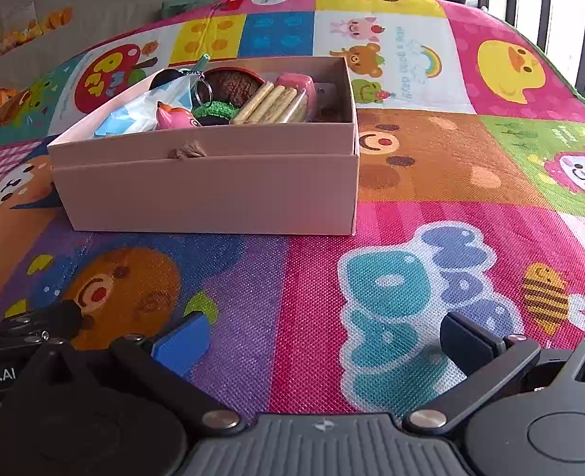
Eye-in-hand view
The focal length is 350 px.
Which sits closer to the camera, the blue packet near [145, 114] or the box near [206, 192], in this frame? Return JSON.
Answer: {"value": "box"}
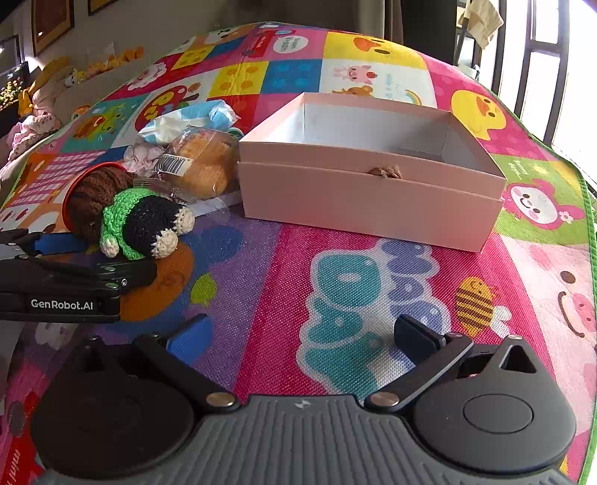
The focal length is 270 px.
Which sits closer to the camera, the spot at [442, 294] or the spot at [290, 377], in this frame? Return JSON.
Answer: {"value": "spot at [290, 377]"}
